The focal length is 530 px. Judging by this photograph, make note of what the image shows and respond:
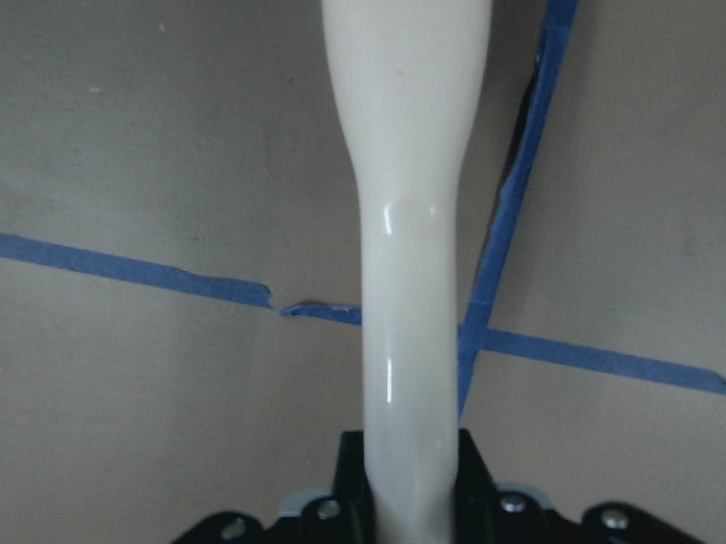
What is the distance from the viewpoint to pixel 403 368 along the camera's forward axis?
0.385 ft

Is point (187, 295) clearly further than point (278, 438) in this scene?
No

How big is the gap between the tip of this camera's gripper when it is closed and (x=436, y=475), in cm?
4.3

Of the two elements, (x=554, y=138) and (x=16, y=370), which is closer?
(x=554, y=138)

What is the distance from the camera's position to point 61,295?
0.705 feet

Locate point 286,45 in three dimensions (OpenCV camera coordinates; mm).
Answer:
(-27, -79, 182)

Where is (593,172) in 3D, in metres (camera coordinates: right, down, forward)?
(0.084, -0.037, 0.192)

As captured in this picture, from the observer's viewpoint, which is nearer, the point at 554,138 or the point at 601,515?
the point at 601,515

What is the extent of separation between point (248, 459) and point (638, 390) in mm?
171

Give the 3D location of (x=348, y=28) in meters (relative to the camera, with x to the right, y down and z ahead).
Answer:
(-0.003, -0.054, 0.116)

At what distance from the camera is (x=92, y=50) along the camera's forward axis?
18.4 centimetres

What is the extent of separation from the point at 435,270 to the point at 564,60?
109mm

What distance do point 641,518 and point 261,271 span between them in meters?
0.150

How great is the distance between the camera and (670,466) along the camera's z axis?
0.232m

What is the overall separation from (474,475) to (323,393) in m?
0.106

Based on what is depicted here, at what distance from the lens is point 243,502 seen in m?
0.246

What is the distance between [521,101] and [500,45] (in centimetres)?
2.0

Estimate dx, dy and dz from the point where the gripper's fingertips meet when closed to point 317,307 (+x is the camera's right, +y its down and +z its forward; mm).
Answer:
(-31, -44, 52)

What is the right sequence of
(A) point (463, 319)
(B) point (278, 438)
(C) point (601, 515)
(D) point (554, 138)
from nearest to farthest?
(C) point (601, 515) < (D) point (554, 138) < (A) point (463, 319) < (B) point (278, 438)

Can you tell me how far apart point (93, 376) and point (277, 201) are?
0.114m

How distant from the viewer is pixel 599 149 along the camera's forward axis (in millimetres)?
189

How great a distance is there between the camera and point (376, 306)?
4.73 inches

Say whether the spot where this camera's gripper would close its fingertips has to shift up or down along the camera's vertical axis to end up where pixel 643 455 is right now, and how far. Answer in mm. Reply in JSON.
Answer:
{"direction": "down", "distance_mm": 22}

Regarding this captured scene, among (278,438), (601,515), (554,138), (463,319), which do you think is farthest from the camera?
(278,438)

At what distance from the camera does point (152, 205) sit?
0.661 ft

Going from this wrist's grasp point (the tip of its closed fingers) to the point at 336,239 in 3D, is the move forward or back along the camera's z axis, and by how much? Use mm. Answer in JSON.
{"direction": "forward", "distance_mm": 43}

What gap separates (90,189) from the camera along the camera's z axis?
7.89 inches
